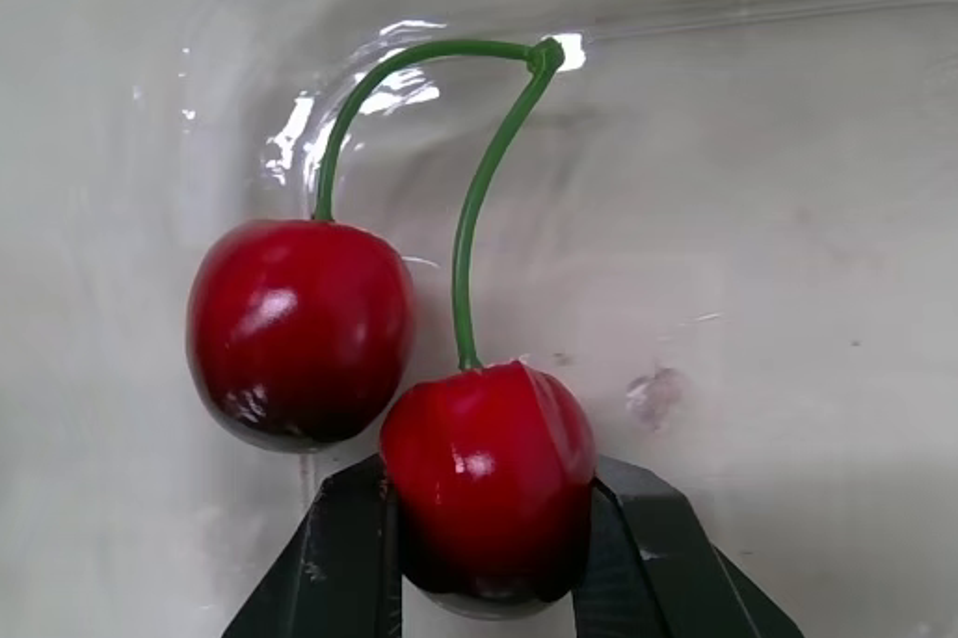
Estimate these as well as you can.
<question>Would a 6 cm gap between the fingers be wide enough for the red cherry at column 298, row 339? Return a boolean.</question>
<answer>True</answer>
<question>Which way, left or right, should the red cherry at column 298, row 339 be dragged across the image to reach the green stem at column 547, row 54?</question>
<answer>Right</answer>
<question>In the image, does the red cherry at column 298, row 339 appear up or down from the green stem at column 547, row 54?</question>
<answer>Down</answer>
